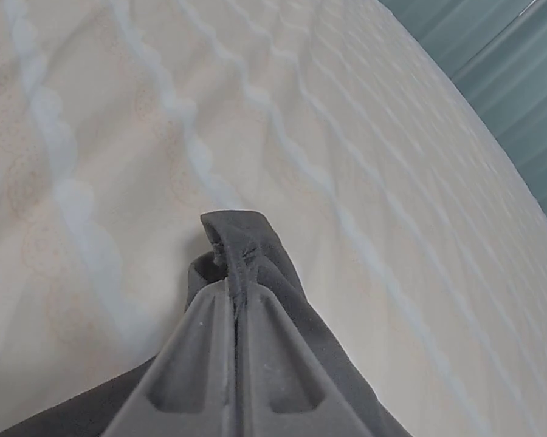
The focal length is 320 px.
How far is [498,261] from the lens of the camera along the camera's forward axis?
1.300 ft

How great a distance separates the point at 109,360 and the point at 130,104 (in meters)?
0.126

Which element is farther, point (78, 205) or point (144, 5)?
point (144, 5)

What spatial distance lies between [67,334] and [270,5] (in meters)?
0.393

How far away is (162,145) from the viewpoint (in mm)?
157

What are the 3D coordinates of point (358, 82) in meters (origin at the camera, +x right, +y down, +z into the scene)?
(0.112, -0.167, 0.370)

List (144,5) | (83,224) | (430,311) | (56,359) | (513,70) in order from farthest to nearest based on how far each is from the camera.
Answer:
(513,70) > (430,311) > (144,5) > (83,224) > (56,359)

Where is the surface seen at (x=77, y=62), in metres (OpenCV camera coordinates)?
(-0.110, -0.082, 0.139)

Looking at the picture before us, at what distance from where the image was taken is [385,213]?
26.0 cm

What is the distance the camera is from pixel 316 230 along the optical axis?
201mm

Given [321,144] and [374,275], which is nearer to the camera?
[374,275]

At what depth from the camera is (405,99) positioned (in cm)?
46.3

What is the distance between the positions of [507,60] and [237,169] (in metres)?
1.448

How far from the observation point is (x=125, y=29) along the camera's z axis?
0.173 m

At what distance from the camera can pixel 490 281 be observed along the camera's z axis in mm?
347

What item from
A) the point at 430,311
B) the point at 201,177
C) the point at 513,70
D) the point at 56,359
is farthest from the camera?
the point at 513,70

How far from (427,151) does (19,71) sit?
444 millimetres

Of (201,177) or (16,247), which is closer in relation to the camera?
(16,247)

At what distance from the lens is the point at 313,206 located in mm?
208

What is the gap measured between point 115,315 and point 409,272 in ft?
0.692

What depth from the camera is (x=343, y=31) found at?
45.9 centimetres

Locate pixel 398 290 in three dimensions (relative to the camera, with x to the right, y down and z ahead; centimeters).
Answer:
(8.9, 5.4, 22.7)

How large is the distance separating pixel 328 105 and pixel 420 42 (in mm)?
1291
